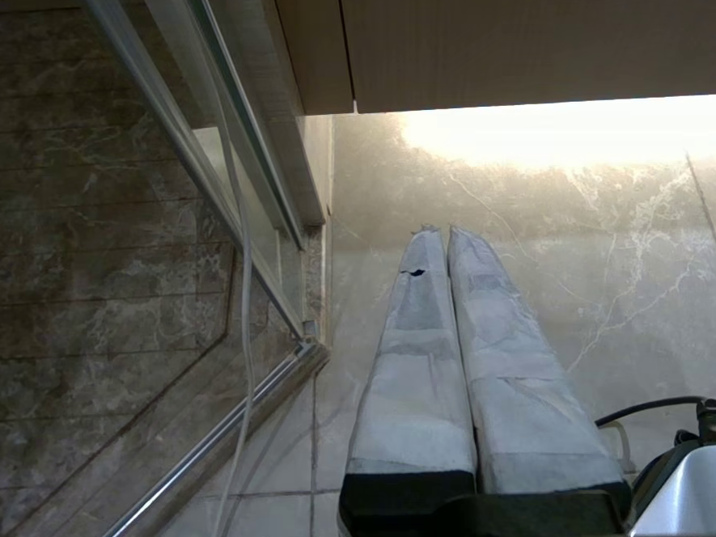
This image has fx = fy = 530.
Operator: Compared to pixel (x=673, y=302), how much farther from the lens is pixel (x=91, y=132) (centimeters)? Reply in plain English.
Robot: Pixel (x=91, y=132) is farther by 10.9 cm.
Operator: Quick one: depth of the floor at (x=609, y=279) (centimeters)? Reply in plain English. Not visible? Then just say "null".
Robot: Roughly 67.7 cm.
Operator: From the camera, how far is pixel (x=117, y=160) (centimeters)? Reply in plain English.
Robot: Around 74.3 cm.
